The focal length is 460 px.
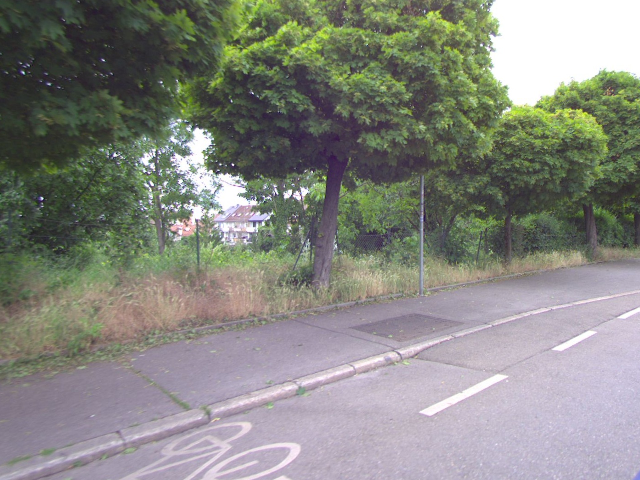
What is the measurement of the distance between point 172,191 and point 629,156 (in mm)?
20128

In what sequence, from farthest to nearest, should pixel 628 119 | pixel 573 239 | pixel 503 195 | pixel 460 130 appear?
pixel 573 239, pixel 628 119, pixel 503 195, pixel 460 130

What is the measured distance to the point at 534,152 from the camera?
11780mm

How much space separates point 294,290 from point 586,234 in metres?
16.5

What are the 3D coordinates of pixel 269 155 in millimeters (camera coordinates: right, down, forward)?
(-835, -1336, 7445)

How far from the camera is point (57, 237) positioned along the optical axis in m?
12.4

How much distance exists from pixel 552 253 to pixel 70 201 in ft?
49.8

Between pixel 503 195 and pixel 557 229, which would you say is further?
pixel 557 229

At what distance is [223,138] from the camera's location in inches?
283

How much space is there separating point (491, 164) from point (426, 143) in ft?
19.3

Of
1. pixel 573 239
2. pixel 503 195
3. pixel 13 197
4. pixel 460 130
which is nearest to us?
pixel 460 130

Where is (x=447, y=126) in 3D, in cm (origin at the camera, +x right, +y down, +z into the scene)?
(190, -163, 680)

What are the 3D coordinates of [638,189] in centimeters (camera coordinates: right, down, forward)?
(1324, -202, 1928)

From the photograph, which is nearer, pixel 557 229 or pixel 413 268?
pixel 413 268

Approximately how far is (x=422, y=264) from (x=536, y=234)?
7.32 metres

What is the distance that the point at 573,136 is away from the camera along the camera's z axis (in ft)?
37.1

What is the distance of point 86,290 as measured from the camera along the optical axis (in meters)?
6.61

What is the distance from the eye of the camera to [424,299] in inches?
364

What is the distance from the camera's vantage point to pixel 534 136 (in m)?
11.3

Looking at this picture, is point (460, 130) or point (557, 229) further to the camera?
point (557, 229)

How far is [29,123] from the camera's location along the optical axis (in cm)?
417

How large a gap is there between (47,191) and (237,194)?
14.7 metres

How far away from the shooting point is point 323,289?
8368 mm
